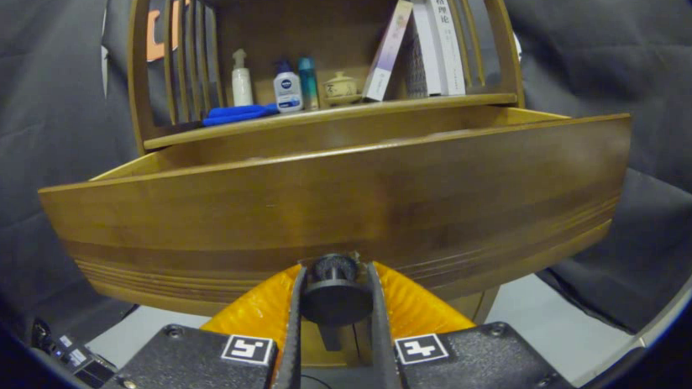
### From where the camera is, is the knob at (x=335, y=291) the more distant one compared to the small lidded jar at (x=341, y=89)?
No.

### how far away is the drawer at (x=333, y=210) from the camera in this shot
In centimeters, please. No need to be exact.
15 cm.

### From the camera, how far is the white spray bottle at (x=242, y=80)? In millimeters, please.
577 mm.

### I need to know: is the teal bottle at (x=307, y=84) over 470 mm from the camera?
Yes.

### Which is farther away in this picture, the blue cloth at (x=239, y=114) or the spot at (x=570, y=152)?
The blue cloth at (x=239, y=114).

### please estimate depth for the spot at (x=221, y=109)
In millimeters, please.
510 mm.

